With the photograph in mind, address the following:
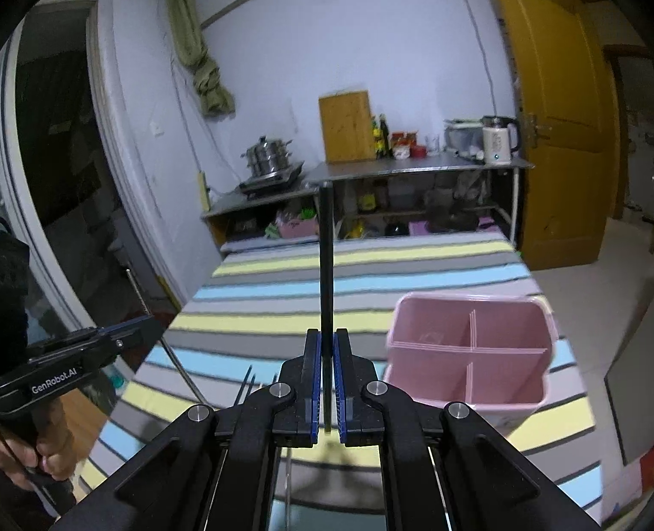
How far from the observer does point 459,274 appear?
465 millimetres

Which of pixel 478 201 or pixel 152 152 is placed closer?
pixel 152 152

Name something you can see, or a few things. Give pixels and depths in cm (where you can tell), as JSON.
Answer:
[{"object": "pink divided holder", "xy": [470, 357], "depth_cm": 19.4}, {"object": "yellow door", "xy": [556, 156]}, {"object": "black chopstick", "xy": [325, 259]}]

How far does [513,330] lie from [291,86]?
1.757 metres

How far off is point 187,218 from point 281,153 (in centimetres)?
66.0

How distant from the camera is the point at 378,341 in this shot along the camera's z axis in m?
0.376

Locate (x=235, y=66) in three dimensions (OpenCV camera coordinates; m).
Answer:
(-0.619, -1.373, 1.344)

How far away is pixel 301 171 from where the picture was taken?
161.8 centimetres

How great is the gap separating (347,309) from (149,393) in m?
0.401

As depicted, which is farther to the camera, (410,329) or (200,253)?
(200,253)

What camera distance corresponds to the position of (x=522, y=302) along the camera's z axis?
19.7cm

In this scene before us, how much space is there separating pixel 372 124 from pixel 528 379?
1586 millimetres

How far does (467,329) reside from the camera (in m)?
0.232

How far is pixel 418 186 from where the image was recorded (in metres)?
1.519

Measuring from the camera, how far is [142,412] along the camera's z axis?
0.317 meters

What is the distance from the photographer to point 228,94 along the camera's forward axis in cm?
144.6

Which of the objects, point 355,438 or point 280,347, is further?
point 280,347

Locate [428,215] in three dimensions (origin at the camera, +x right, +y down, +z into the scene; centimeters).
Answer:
(60.8, -30.0, 148.4)
